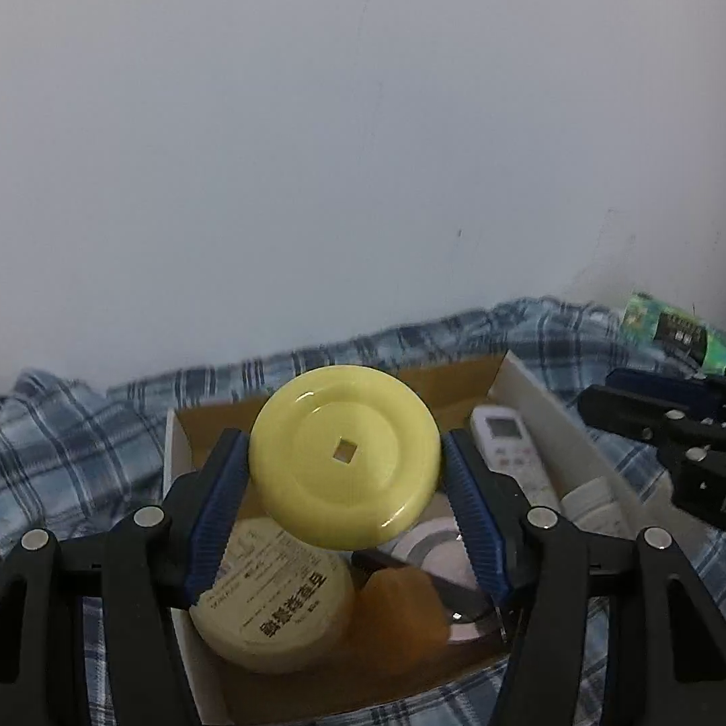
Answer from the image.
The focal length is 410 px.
If you stood in front of the camera looking at it, would the white remote be on your right? Answer: no
To centre the white remote by trimming the frame, which side should I trim, left or right? Answer: left
A robot reported the white remote as the less distant object compared with the yellow disc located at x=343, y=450. Was that report accurate? Answer: no
